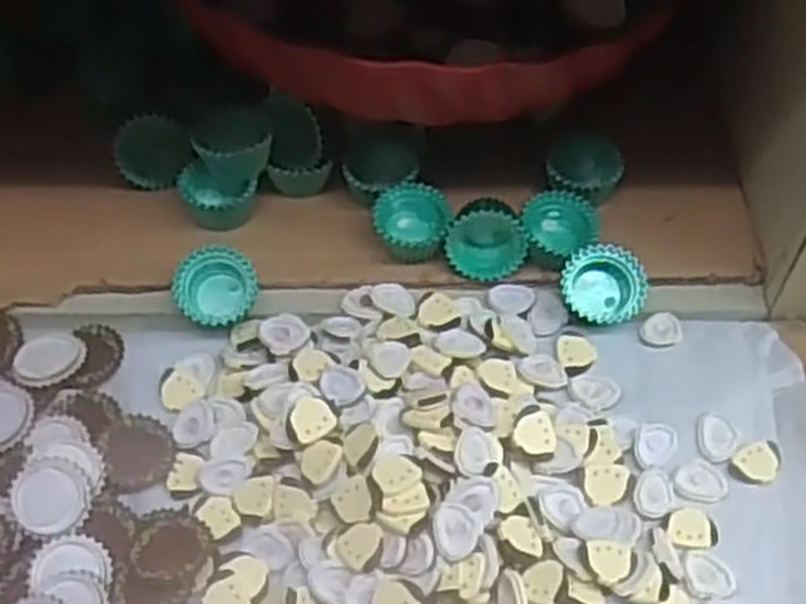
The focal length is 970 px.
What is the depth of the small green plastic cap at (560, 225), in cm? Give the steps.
Opposite edges: (555, 189), (555, 271)
True span ≈ 3.4 cm
Span in the image = 271 - 189 = 82 px
Depth = focal length * true span / span in the image = 970 * 3.4 / 82 = 40.2 cm
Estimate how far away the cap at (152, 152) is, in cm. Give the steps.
Opposite edges: (112, 155), (194, 155)
True span ≈ 3.5 cm
Span in the image = 194 - 112 = 82 px
Depth = focal length * true span / span in the image = 970 * 3.5 / 82 = 41.4 cm
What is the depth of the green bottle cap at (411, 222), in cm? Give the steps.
Opposite edges: (412, 181), (412, 263)
True span ≈ 3.4 cm
Span in the image = 263 - 181 = 82 px
Depth = focal length * true span / span in the image = 970 * 3.4 / 82 = 40.2 cm
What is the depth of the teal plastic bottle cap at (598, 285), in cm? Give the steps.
Opposite edges: (558, 285), (649, 285)
True span ≈ 3.7 cm
Span in the image = 649 - 558 = 91 px
Depth = focal length * true span / span in the image = 970 * 3.7 / 91 = 39.4 cm
